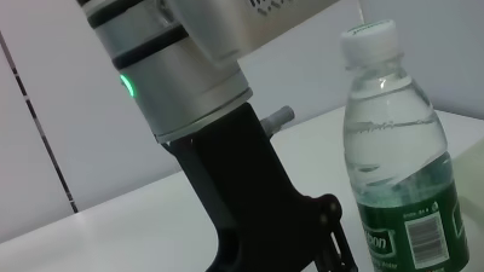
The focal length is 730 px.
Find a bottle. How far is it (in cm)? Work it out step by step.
Position in the image: (397, 157)
Edge pixels: (351, 183), (450, 161)
Size in the image = sqrt((450 - 351)^2 + (183 - 161)^2) = 101 px
Actual size: about 5.7 cm
Distance from the camera = focal length * actual size / size in the image = 730 * 5.7 / 101 = 41.2 cm
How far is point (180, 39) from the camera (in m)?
0.334
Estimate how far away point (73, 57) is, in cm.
78.9
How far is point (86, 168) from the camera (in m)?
0.828
